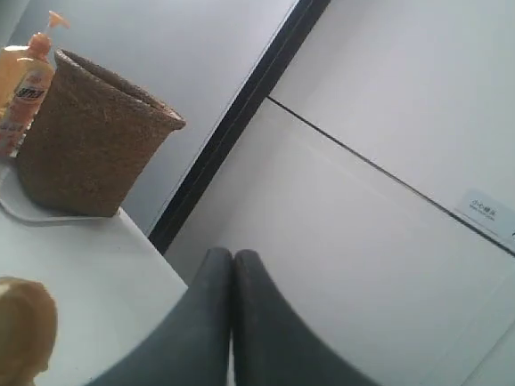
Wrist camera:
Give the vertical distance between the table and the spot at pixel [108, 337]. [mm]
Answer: The spot at pixel [108, 337] is 0 mm above the table.
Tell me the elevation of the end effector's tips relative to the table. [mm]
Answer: To bring its tips level with the table, the hand must descend 319 mm.
